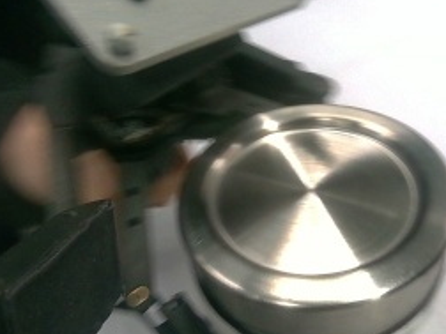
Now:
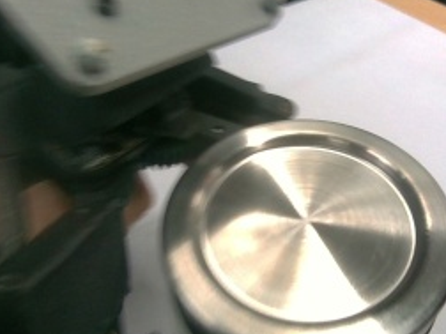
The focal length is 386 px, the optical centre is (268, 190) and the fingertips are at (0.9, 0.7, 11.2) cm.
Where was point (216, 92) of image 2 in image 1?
[255, 70]
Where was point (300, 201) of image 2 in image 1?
[307, 175]
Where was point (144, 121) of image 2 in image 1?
[183, 97]
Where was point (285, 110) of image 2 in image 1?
[321, 89]
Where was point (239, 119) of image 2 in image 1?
[277, 96]
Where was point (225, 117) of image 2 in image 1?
[263, 94]
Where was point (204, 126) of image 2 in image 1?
[239, 103]
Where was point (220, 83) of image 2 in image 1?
[259, 61]
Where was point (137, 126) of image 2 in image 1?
[175, 102]
